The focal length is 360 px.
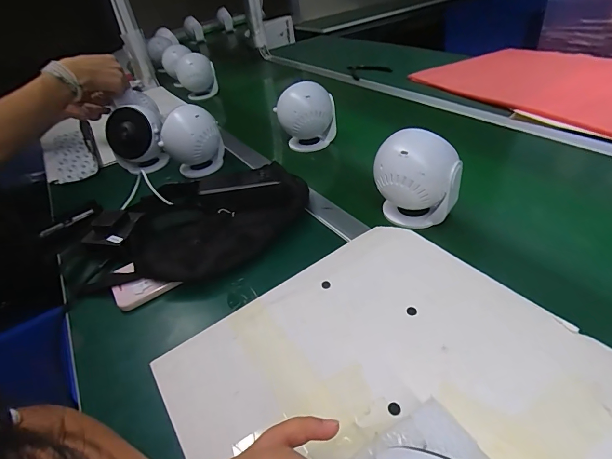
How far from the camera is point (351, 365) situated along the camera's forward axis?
0.347 meters

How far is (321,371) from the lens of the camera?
347mm

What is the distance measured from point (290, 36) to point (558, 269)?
1.628 meters

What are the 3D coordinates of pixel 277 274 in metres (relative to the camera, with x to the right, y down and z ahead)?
(-0.035, 0.057, 0.451)

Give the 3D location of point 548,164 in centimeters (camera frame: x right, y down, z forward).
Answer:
(70.2, -18.9, 104.3)

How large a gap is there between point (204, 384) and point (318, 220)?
26.3 centimetres

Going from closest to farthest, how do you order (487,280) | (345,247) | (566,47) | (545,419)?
1. (545,419)
2. (487,280)
3. (345,247)
4. (566,47)

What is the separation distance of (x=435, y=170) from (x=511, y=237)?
3.110 ft

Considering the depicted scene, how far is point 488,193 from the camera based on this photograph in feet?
3.815

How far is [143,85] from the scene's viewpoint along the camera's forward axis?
1215 millimetres

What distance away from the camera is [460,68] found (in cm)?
101.2

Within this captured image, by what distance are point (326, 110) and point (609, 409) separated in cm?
57.2

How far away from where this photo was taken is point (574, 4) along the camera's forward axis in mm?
950

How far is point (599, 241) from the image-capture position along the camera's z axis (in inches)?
42.03

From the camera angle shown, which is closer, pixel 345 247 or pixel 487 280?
pixel 487 280

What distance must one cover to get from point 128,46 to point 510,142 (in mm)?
1253

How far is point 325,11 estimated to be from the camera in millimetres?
2298

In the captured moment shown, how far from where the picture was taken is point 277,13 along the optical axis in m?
2.202

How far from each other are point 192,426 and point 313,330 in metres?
0.144

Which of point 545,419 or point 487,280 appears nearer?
point 545,419

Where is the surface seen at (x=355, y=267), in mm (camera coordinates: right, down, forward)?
(61, 47, 445)

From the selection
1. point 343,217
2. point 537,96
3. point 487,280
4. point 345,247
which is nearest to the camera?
point 487,280

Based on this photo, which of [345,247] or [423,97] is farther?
[423,97]
